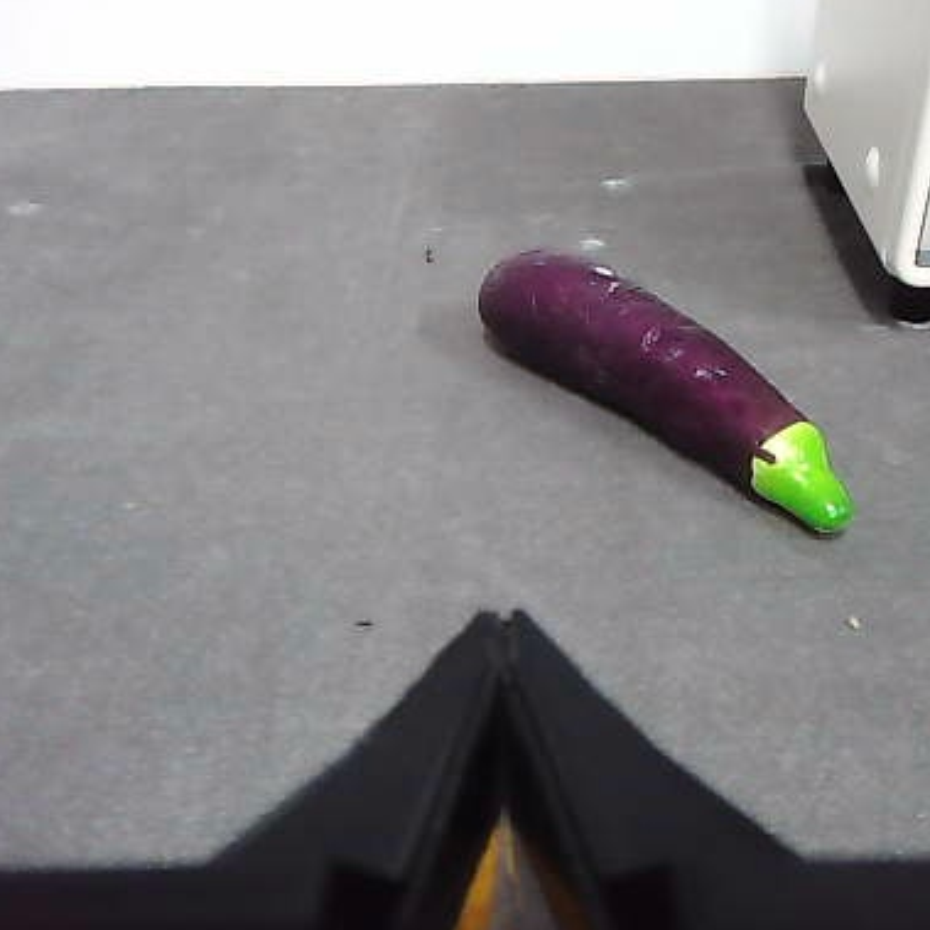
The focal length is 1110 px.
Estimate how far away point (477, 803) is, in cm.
10.3
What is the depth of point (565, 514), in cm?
34.4
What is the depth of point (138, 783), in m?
0.261
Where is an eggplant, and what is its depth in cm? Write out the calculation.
Position in the image: (560, 312)
Edges: (651, 428), (706, 333)
Size in pixels = √((706 − 651)² + (428 − 333)²) = 110 px
Physical size ≈ 3.6 cm
Distance from the camera = focal length × physical size ÷ size in pixels = 1110 × 3.6 ÷ 110 = 36.3 cm
